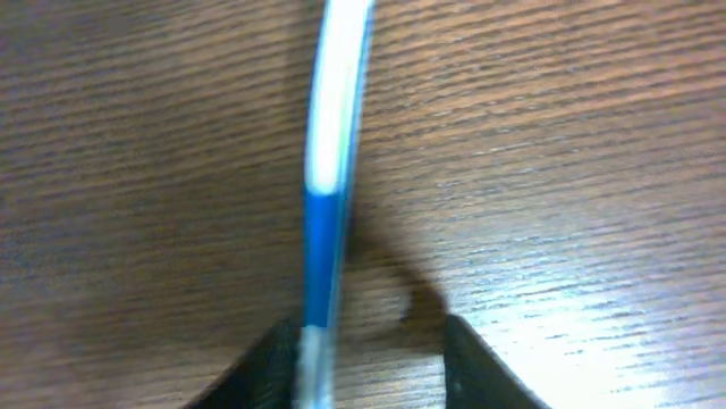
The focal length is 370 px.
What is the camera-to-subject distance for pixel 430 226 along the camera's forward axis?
9.3 cm

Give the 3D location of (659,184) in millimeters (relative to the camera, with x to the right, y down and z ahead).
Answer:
(76, -5, 92)

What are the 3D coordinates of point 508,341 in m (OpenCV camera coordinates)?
(0.039, 0.036, 0.096)

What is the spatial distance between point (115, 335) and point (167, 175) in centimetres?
4.5

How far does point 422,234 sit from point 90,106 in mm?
88

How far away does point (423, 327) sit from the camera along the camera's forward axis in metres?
0.10

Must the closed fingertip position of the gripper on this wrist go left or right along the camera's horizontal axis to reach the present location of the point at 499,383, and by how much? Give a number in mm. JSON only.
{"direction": "right", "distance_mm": 24}

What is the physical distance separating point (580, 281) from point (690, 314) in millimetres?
31

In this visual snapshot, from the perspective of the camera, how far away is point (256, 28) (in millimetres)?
87

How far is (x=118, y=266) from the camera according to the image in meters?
0.09

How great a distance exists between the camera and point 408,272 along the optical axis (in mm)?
94

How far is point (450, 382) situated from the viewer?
72 mm

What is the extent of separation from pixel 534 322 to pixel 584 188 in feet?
0.12

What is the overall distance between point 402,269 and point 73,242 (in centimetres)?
8.4

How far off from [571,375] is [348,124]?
8.8 cm

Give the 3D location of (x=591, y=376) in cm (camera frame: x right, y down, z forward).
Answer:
(6.2, 4.6, 9.8)

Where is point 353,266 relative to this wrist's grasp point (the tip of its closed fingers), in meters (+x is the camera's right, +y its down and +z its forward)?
(-0.001, -0.019, -0.001)

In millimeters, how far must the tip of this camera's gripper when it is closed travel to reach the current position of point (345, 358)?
8

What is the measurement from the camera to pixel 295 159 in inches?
3.58

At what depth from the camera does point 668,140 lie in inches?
3.58

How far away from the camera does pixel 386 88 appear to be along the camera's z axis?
3.51 inches
